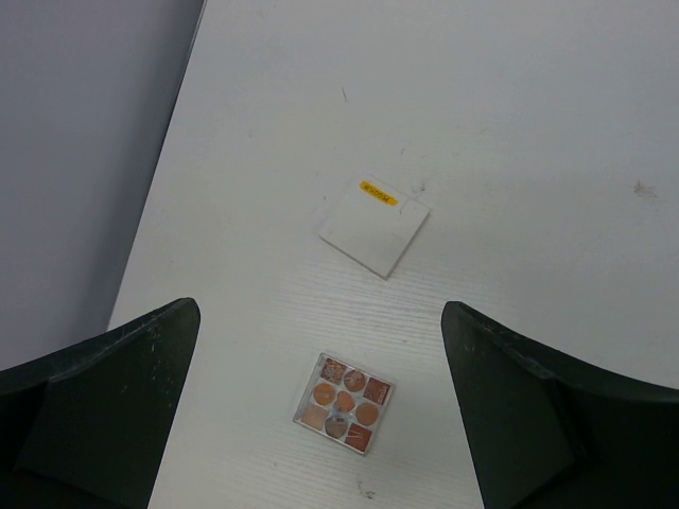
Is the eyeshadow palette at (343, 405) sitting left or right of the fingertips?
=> Right
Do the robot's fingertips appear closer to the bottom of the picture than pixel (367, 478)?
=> No
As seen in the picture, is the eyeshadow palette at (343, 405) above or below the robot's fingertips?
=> Below
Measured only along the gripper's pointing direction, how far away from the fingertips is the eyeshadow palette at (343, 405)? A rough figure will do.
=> Around 2 in
